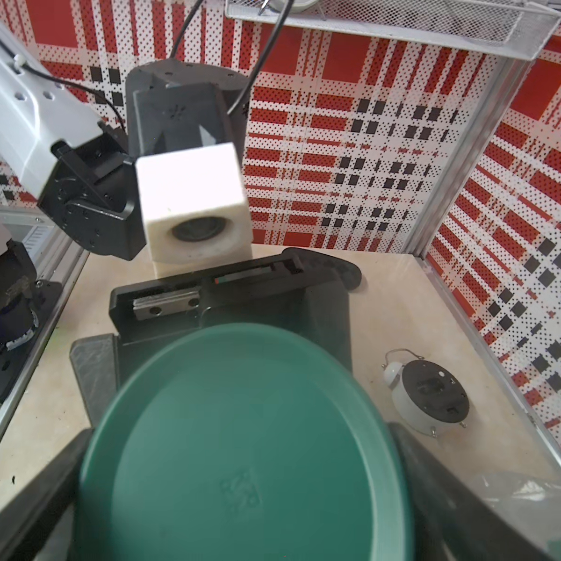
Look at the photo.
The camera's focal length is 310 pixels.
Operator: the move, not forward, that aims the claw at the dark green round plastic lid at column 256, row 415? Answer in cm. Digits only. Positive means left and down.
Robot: [-0.4, -2.5]
